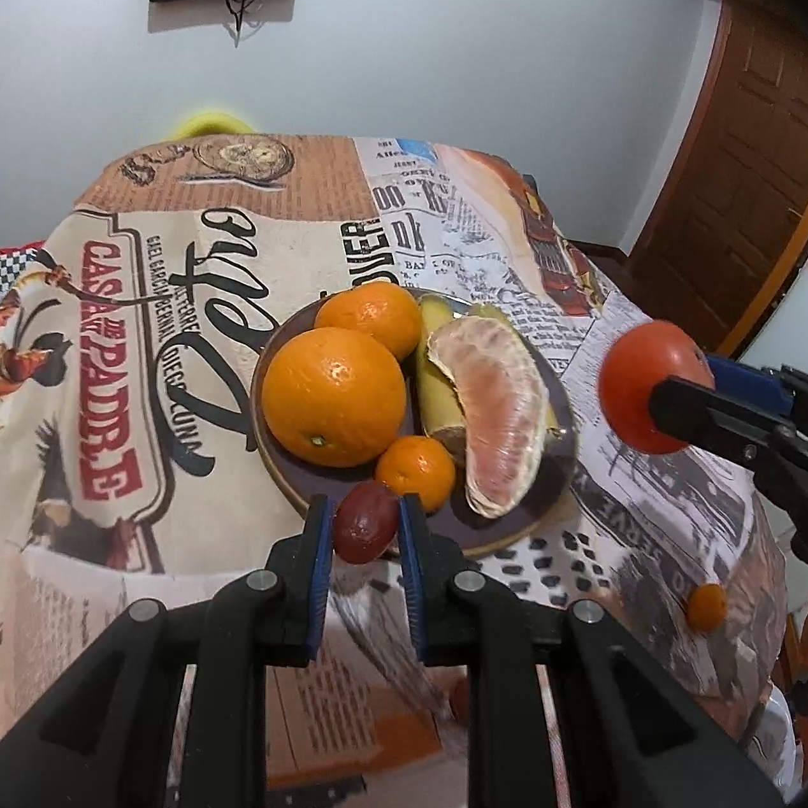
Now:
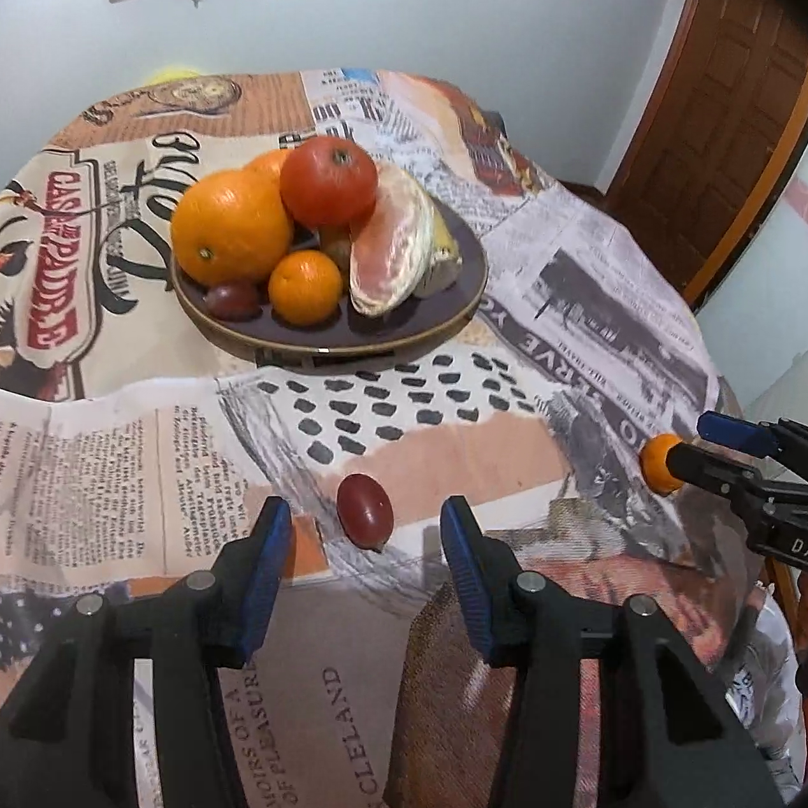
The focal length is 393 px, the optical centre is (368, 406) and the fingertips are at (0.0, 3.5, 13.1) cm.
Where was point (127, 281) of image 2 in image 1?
[196, 428]
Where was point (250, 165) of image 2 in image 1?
[346, 308]
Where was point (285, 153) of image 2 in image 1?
[380, 296]
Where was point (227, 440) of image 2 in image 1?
[344, 644]
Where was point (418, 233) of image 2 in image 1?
[538, 427]
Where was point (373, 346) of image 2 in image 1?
[485, 547]
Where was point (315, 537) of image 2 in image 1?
[430, 726]
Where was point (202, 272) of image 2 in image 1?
[305, 452]
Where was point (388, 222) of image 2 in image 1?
[505, 410]
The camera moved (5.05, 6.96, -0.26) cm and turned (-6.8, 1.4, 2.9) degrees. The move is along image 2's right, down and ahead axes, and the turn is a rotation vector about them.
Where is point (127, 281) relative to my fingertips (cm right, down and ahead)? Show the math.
In image 1: (196, 428)
Lens distortion: too large to triangulate
Depth ≈ 20.0 cm
Right of the camera ≈ -14.9 cm
Down from the camera ≈ -7.6 cm
From the fingertips = (right, down, depth) − fingertips = (-14.9, -7.6, 20.0) − (0.0, 3.5, 13.1) = (-14.9, -11.1, 6.9) cm
Between the fingers? no
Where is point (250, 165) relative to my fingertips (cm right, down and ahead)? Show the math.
In image 1: (346, 308)
Lens distortion: too large to triangulate
Depth ≈ 19.9 cm
Right of the camera ≈ -7.2 cm
Down from the camera ≈ -14.6 cm
From the fingertips = (right, down, depth) − fingertips = (-7.2, -14.6, 19.9) − (0.0, 3.5, 13.1) = (-7.2, -18.1, 6.8) cm
Between the fingers? no
